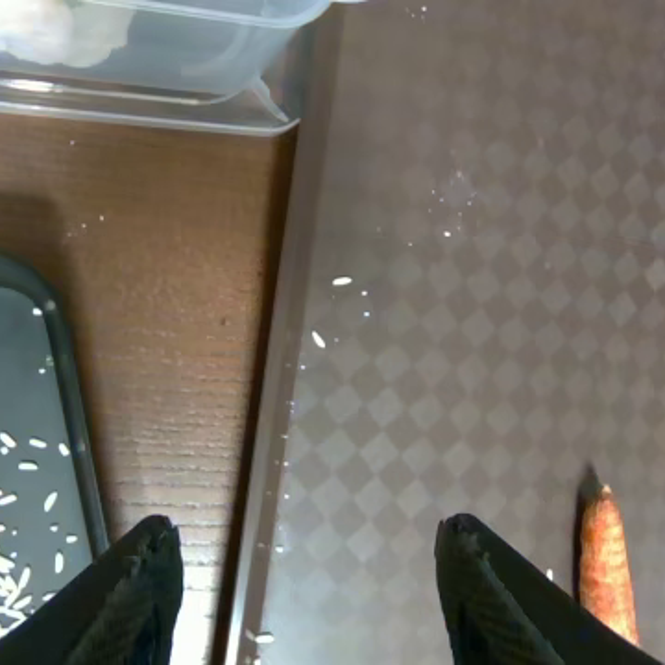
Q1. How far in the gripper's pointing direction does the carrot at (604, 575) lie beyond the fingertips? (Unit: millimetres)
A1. 106 mm more.

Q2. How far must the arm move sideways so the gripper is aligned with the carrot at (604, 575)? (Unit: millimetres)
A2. Close to 124 mm right.

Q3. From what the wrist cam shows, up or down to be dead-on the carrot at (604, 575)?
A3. Should be down.

